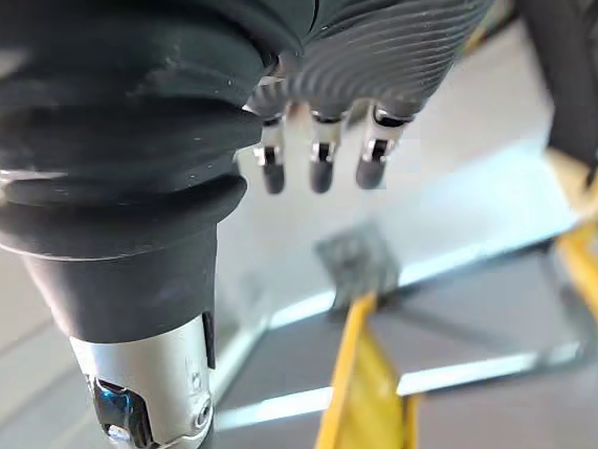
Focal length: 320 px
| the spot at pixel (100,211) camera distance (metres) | 0.062 |
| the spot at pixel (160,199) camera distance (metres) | 0.067 |
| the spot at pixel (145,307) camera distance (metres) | 0.083 |
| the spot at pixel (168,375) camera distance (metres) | 0.101 |
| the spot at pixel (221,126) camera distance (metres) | 0.067 |
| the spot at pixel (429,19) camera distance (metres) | 0.090 |
